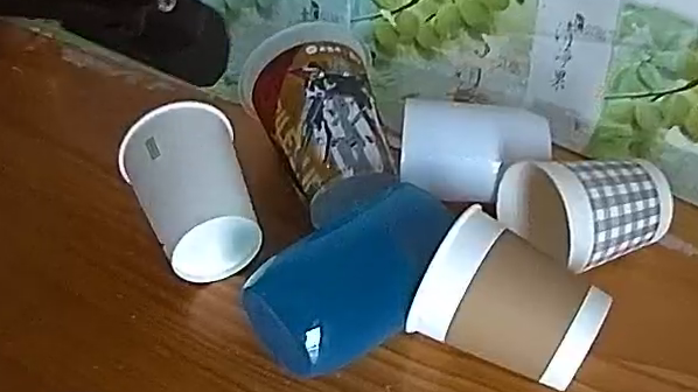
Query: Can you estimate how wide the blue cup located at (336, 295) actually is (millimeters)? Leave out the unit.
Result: 62
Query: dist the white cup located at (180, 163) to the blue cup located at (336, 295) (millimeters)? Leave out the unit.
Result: 122
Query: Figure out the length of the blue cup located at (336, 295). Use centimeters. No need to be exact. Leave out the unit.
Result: 11
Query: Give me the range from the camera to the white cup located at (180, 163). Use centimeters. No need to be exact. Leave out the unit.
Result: 38
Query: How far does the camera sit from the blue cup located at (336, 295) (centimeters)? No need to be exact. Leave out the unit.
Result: 33
